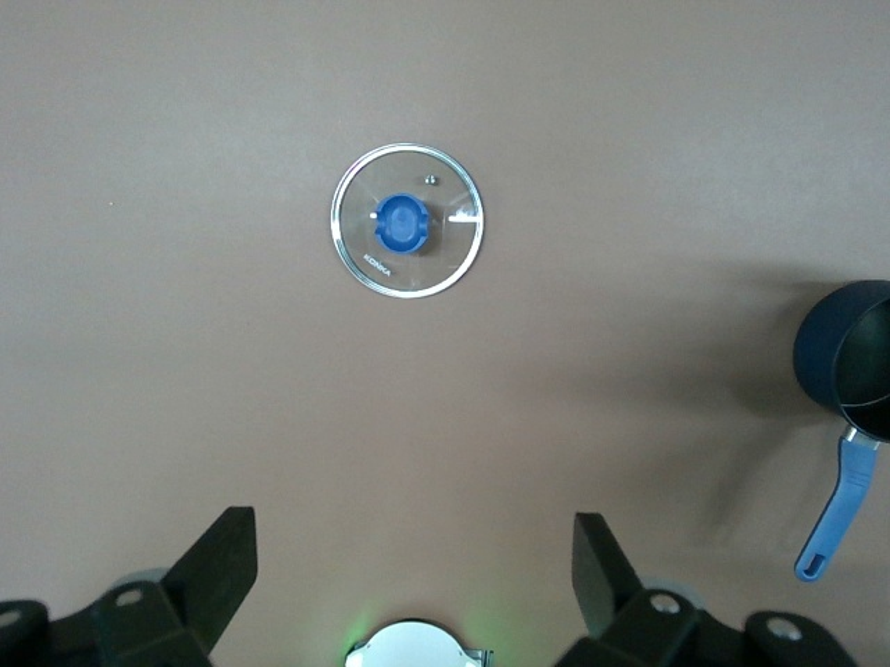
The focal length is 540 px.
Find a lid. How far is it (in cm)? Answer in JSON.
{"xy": [406, 211], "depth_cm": 55.4}
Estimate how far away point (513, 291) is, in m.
0.629
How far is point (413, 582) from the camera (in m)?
0.721
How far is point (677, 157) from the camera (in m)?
0.588
